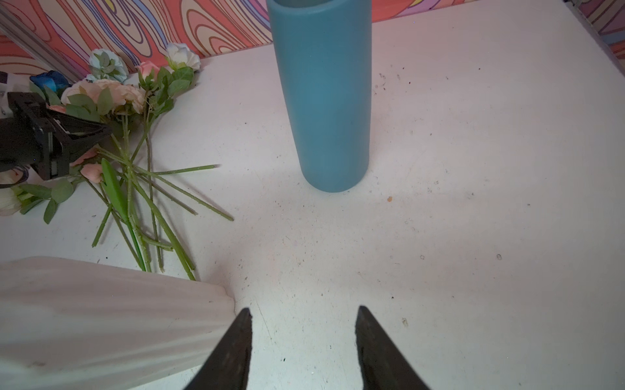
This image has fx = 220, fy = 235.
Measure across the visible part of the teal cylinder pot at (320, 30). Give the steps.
Real span ~ 8.1 cm
Edge pixels: (284, 96), (370, 96)
Span in the image = 370 - 284 = 86 px
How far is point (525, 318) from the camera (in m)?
0.219
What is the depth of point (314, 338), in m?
0.252
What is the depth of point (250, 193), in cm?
35.4
